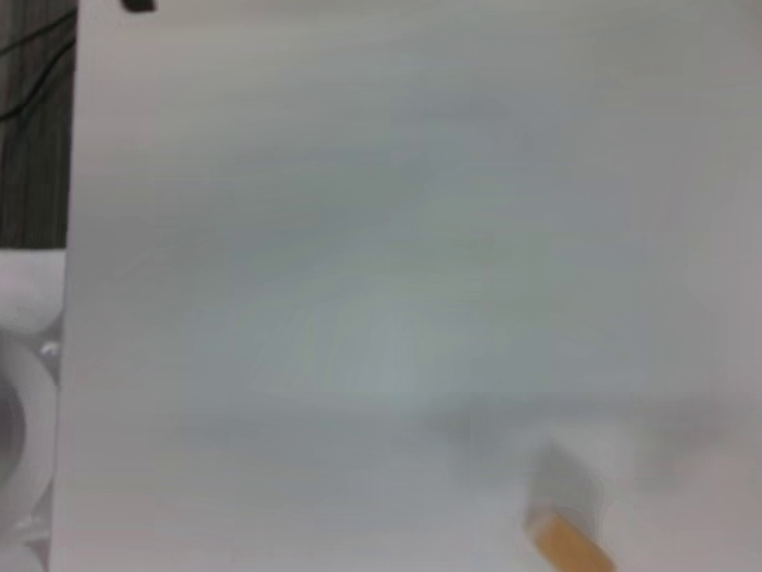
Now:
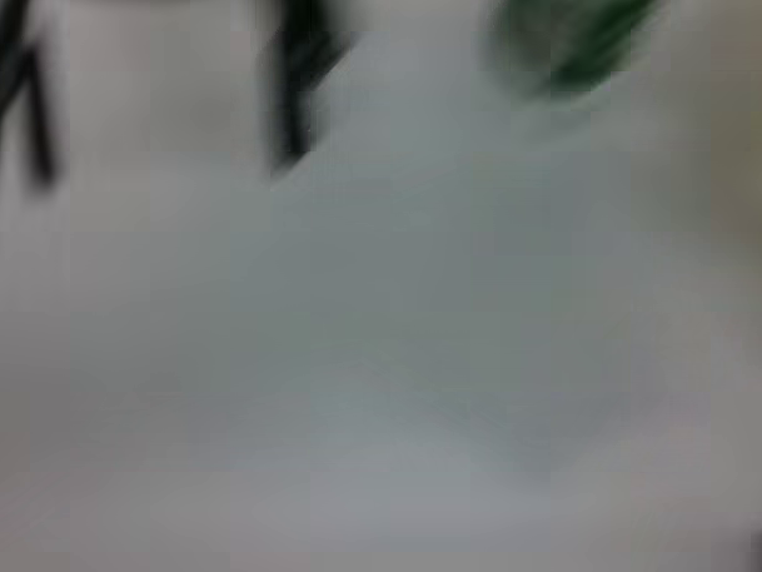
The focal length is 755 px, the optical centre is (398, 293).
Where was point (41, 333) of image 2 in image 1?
[143, 177]
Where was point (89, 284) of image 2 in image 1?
[187, 126]
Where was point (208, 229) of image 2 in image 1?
[307, 64]
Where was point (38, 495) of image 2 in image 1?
[150, 339]
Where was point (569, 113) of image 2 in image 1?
out of view
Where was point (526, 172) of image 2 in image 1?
out of view
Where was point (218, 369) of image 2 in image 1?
[323, 215]
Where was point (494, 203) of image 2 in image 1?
[628, 23]
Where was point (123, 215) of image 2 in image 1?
[217, 51]
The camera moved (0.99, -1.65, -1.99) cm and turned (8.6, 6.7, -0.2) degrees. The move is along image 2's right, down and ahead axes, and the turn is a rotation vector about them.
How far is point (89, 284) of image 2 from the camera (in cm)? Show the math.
In image 1: (187, 126)
Lens distortion: small
With the camera's turn undone = (187, 126) rotated by (-8.6, -6.7, 0.2) degrees = (94, 237)
Shift in y = 237 − 284 = -47 px
Pixels from centre = 237 − 293 = -56 px
Depth = (focal length × move down − pixels from centre × move ahead) ÷ shift = (755 × (-1.65) − (-56) × (-1.99)) ÷ (-47) = (-1245.75 − 111.44) ÷ (-47) = -1357.19 ÷ (-47) = 28.9 cm
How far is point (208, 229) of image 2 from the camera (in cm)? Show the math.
In image 1: (307, 64)
Lens distortion: small
With the camera's turn undone = (307, 64) rotated by (-8.6, -6.7, 0.2) degrees = (221, 179)
Shift in y = 179 − 229 = -50 px
Pixels from centre = 179 − 293 = -114 px
Depth = (focal length × move down − pixels from centre × move ahead) ÷ shift = (755 × (-1.65) − (-114) × (-1.99)) ÷ (-50) = (-1245.75 − 226.86) ÷ (-50) = -1472.61 ÷ (-50) = 29.5 cm
